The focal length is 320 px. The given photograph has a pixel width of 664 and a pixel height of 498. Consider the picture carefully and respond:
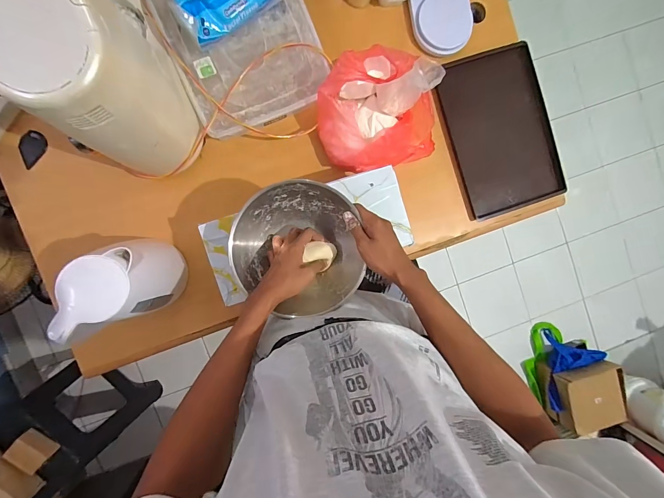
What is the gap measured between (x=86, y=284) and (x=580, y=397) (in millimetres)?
1887

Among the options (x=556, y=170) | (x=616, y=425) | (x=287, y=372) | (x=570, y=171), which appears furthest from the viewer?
(x=570, y=171)

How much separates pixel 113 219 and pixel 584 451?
0.834m

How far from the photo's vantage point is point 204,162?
2.348ft

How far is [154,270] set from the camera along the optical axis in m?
0.587

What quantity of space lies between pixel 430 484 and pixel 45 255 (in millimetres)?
838

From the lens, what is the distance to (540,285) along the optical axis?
161.6 centimetres

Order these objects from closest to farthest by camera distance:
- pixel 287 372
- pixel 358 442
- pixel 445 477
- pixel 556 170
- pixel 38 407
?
pixel 445 477, pixel 358 442, pixel 287 372, pixel 556 170, pixel 38 407

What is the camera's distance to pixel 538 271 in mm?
1603

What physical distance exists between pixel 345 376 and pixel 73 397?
156.8 centimetres

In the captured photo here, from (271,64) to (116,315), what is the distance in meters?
0.551

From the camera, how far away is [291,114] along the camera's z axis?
72.7cm

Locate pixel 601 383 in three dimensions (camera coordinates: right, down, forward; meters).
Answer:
(1.210, 0.602, 1.440)

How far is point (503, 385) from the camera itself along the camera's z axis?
1.276 feet

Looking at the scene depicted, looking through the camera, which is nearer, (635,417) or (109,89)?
(109,89)

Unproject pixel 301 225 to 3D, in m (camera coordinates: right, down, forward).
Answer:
(-0.056, -0.043, 0.599)

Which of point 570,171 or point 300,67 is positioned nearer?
point 300,67

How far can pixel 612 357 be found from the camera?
1808mm

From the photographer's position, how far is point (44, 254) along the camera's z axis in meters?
0.683

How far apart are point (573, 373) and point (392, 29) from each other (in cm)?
166.3

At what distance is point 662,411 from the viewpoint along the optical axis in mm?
1394

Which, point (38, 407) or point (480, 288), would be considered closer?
point (38, 407)

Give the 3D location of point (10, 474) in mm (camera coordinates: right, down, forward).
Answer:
(-879, 617, 877)
